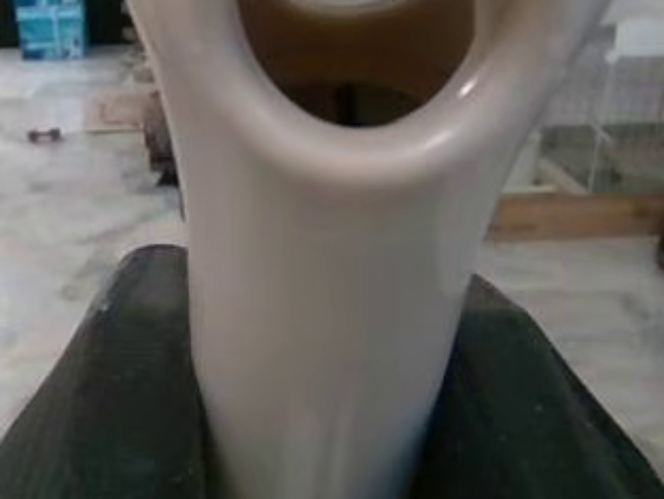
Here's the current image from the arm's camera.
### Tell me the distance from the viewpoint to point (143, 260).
0.08 m.

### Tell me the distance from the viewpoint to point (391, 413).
0.07 m.

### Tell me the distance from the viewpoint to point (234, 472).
0.07 m.

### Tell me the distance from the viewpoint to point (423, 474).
0.08 m.

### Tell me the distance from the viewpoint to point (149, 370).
0.07 m.

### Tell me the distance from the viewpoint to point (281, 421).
0.07 m.

